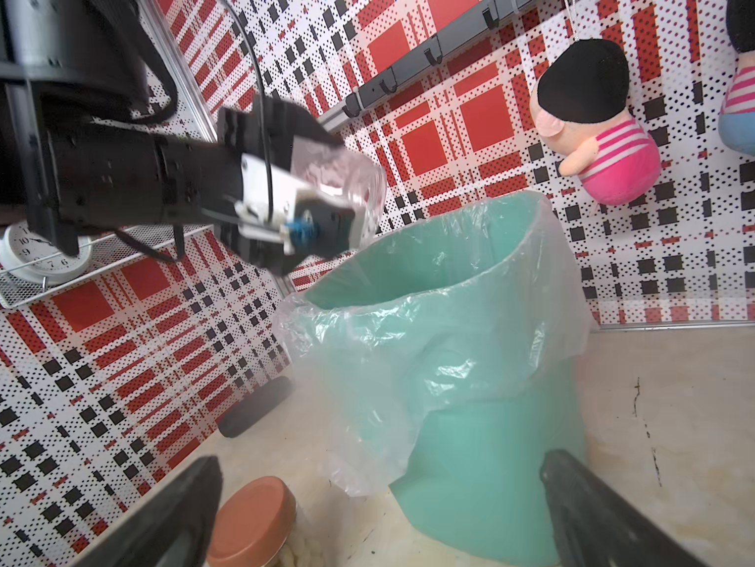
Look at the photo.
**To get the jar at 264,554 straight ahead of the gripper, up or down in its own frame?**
Down.

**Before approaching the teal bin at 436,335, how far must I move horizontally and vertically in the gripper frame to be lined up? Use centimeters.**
Right 3.3 centimeters, down 2.2 centimeters.

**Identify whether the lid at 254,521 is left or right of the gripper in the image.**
Left.

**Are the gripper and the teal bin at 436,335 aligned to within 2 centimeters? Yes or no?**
No.

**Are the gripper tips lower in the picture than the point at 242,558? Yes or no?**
No.

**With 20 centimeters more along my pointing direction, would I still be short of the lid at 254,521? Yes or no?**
No.

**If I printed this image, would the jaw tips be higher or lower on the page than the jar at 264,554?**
Higher.

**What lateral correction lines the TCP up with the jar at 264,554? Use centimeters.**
Left 10.0 centimeters.

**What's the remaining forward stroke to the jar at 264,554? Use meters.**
0.100 meters.

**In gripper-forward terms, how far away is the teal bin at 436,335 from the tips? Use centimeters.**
10.5 centimeters.

